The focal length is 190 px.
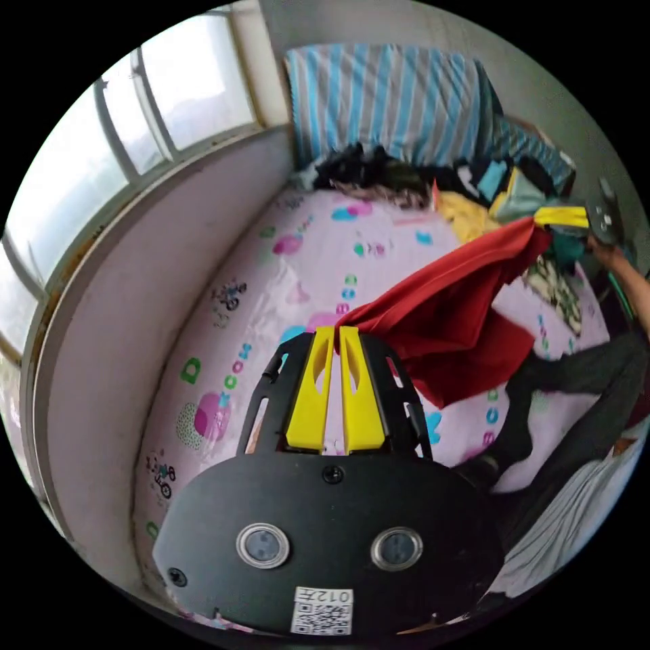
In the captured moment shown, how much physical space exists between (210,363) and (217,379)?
0.201 feet

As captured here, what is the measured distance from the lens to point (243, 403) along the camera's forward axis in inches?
16.99

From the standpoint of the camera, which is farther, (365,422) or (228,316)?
(228,316)

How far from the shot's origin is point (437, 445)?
32.3 cm

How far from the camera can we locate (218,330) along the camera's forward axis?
54.9cm

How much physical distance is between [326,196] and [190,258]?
71.7 centimetres

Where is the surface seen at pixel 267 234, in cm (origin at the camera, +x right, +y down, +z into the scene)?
(-26.3, -41.9, 74.7)

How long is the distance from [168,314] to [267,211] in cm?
70.0

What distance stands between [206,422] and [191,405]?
0.08m

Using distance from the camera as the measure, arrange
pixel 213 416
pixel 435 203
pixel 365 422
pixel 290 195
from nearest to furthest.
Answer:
1. pixel 365 422
2. pixel 213 416
3. pixel 435 203
4. pixel 290 195

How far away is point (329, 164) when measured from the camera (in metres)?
0.71

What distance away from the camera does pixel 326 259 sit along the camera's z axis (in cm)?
61.4

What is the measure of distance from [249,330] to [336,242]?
42.6cm

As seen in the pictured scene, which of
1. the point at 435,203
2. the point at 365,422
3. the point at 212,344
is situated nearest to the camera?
the point at 365,422

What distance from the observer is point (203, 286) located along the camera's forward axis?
2.104 ft

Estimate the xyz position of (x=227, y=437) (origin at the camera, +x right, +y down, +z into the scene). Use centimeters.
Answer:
(-25.0, 26.8, 39.6)

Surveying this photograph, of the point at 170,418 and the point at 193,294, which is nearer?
the point at 170,418

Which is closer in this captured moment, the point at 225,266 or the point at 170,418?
the point at 170,418

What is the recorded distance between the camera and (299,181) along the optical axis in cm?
91.1

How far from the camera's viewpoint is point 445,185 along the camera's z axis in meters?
0.74

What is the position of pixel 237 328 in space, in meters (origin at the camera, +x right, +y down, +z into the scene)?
(-0.272, -0.009, 0.539)

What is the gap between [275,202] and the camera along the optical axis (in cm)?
90.3

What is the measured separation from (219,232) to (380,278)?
0.66 meters
